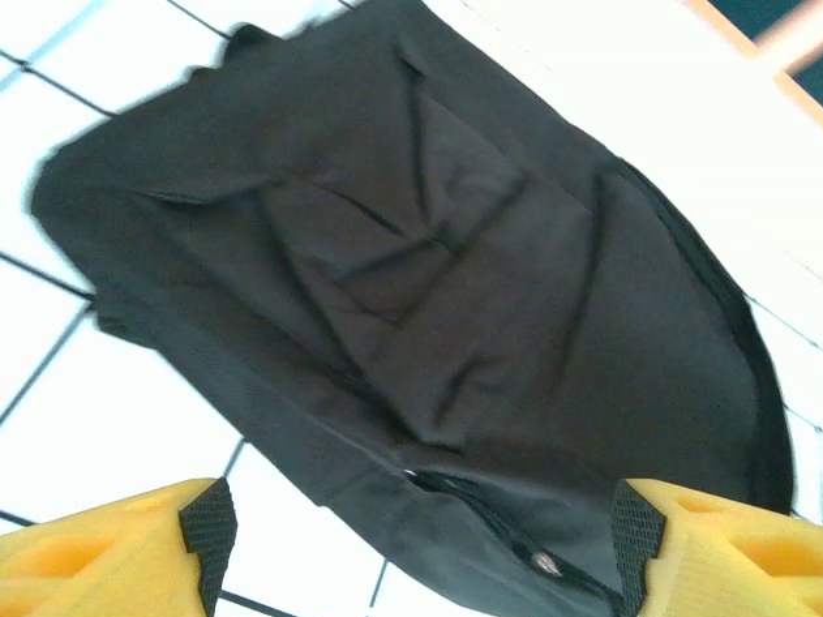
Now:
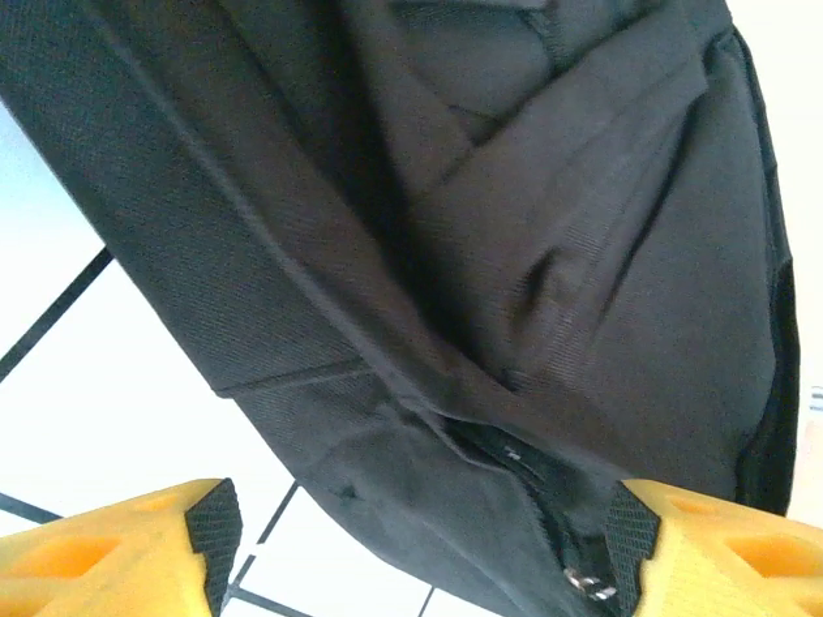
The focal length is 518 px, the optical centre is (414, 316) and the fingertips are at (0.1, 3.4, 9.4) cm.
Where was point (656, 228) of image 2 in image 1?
[584, 314]
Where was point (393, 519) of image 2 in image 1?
[436, 560]
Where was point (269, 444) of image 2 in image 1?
[358, 533]
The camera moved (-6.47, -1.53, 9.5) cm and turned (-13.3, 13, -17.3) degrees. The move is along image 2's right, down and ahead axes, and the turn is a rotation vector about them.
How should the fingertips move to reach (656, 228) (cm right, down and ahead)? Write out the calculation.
Same point in image 1: (584, 314)
Lens distortion: small
Without the rotation = (584, 314) rotated by (13.3, -13, 17.3) degrees = (475, 228)
Disparity in x = 475 - 656 = -181 px
Pixels from centre = 475 - 414 = 61 px
Depth = (focal length × move right - pixels from centre × move ahead) / disparity = (518 × (-6.47) - 61 × 9.5) / (-181) = (-3351.46 - 579.5) / (-181) = -3930.96 / (-181) = 21.7 cm
Right of the camera = (x - centre x) × depth / focal length = (656 - 414) × 21.7 / 518 = 10.1 cm
Down from the camera = (y - centre y) × depth / focal length = (228 - 316) × 21.7 / 518 = -3.7 cm
Offset = (right, down, depth) - fingertips = (10.1, -3.7, 21.7) - (0.1, 3.4, 9.4) = (10.0, -7.1, 12.3) cm
Would the fingertips close on that exact spot? no
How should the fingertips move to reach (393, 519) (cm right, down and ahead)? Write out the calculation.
Same point in image 1: (436, 560)
Lens distortion: small
Without the rotation = (436, 560) rotated by (13.3, -13, 17.3) degrees = (268, 410)
Disparity in x = 268 - 393 = -125 px
Pixels from centre = 268 - 414 = -146 px
Depth = (focal length × move right - pixels from centre × move ahead) / disparity = (518 × (-6.47) - (-146) × 9.5) / (-125) = (-3351.46 - (-1387)) / (-125) = -1964.46 / (-125) = 15.7 cm
Right of the camera = (x - centre x) × depth / focal length = (393 - 414) × 15.7 / 518 = -0.6 cm
Down from the camera = (y - centre y) × depth / focal length = (519 - 316) × 15.7 / 518 = 6.2 cm
Offset = (right, down, depth) - fingertips = (-0.6, 6.2, 15.7) - (0.1, 3.4, 9.4) = (-0.7, 2.8, 6.3) cm
Would the fingertips close on that exact spot? no
